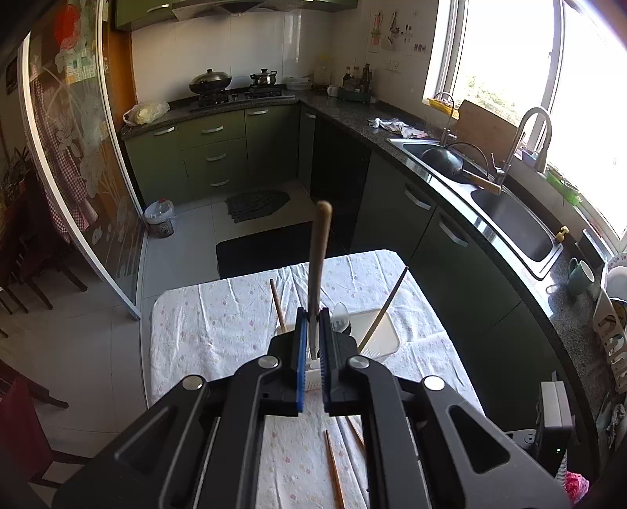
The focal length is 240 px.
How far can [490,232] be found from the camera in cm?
54.8

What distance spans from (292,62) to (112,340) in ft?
8.208

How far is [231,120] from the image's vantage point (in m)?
1.374

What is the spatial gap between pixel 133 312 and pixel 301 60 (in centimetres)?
231.7

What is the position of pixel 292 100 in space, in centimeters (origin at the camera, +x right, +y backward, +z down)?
(-13.4, -142.3, -108.7)

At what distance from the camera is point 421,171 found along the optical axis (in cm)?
74.6

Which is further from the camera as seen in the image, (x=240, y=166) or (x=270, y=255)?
(x=240, y=166)

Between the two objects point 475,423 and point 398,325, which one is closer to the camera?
point 475,423

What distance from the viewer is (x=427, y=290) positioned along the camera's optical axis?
0.830 metres

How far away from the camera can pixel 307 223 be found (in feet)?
5.642

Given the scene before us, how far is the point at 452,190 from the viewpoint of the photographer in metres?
0.676

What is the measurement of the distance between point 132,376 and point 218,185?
1467 millimetres

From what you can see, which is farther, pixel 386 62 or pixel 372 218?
pixel 386 62

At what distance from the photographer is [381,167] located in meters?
0.908

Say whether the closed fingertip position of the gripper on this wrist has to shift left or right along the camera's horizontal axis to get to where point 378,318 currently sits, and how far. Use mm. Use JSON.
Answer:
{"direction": "right", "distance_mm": 85}

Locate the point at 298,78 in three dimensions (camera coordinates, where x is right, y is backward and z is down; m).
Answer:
(-0.112, -1.714, -1.587)

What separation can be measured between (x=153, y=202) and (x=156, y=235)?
27.0 cm

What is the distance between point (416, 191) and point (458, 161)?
0.967ft

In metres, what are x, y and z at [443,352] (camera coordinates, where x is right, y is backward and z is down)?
(0.265, -0.406, 0.194)

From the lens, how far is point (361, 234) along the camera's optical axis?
1.225 meters

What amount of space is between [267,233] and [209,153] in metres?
0.733

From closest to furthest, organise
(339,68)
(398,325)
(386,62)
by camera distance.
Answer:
(398,325)
(386,62)
(339,68)

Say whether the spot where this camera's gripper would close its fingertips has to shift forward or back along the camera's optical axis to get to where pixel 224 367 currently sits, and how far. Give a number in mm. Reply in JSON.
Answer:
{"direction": "forward", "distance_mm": 241}

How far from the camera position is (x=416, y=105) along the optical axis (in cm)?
119.2

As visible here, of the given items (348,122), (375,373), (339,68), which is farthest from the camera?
(339,68)

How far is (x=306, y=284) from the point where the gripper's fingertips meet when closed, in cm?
37.4

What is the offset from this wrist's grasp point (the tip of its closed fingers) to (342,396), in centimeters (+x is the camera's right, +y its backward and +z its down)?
(1.0, 6.4, 0.9)
